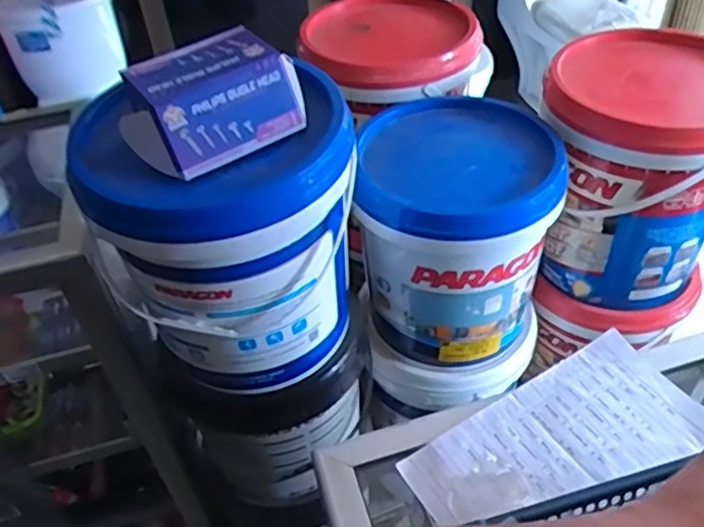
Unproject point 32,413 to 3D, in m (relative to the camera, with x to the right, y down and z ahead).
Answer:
(-0.551, 0.259, 1.115)

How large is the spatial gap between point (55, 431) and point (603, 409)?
3.896 feet

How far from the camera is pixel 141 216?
1.952ft

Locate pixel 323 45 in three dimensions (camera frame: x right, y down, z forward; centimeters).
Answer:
(-4.9, -37.2, 110.5)

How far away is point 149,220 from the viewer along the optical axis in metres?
0.594

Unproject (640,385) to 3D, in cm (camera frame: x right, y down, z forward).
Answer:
(25.4, 10.8, 57.1)

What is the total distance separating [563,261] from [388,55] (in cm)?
47.6

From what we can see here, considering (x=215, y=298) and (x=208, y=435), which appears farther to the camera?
(x=208, y=435)

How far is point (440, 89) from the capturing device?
104.3cm

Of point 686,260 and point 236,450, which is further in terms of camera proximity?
point 686,260

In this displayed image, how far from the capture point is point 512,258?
2.842 ft

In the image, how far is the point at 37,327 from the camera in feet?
4.174

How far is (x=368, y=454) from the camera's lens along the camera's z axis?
1.751ft

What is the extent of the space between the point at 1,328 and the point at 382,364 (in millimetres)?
791

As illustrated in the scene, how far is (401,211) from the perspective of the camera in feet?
2.706

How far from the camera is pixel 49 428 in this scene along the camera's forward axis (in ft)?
4.464

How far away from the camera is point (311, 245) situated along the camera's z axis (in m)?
0.686

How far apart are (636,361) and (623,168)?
41.8cm

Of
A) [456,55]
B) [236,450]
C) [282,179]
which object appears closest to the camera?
[282,179]

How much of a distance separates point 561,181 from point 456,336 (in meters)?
0.271

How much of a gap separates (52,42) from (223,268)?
1.665 metres

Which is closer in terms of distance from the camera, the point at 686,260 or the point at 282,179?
the point at 282,179

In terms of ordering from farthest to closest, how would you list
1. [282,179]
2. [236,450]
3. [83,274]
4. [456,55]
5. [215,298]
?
[456,55] → [236,450] → [83,274] → [215,298] → [282,179]
